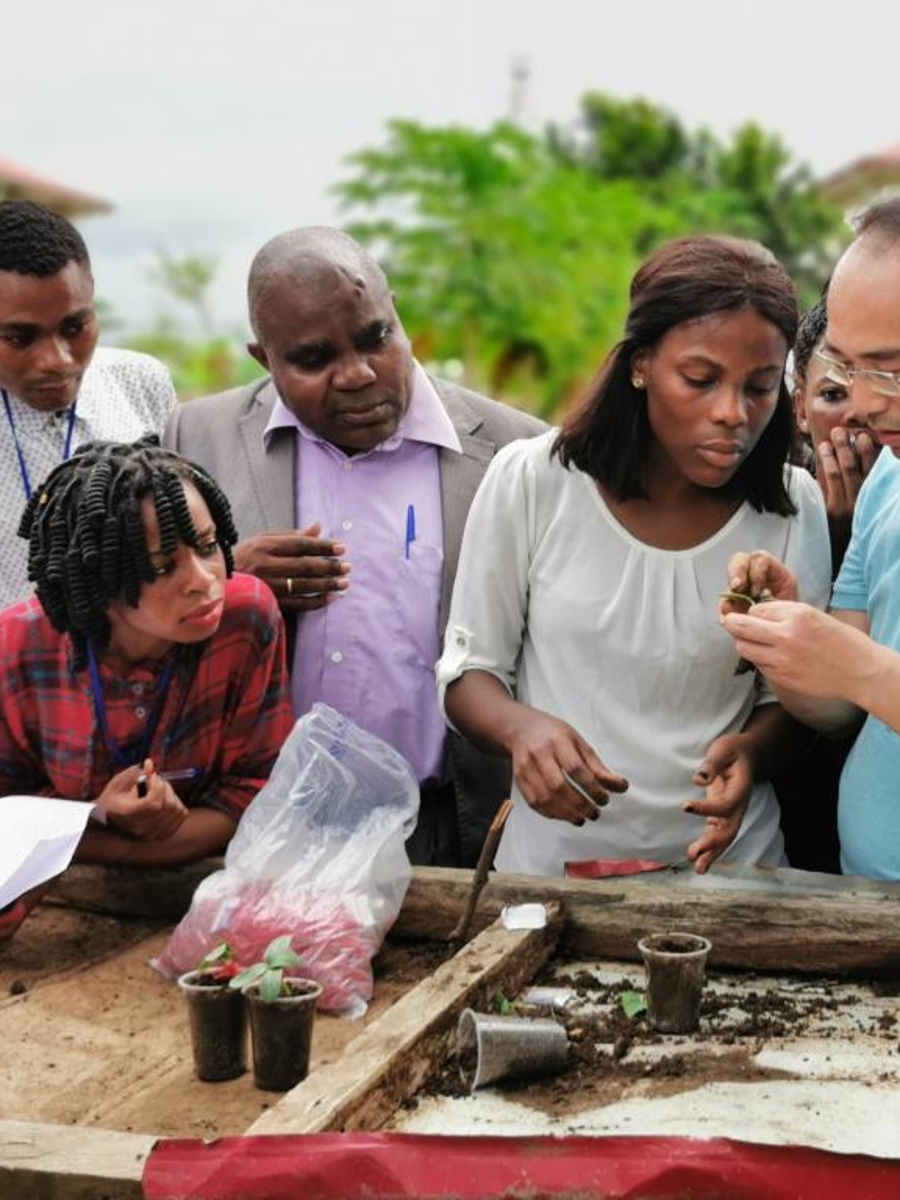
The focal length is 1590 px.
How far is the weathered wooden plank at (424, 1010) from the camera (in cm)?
195.7
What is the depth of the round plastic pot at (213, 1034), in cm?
213.3
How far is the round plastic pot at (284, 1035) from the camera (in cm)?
209.1
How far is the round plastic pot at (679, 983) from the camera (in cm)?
213.9
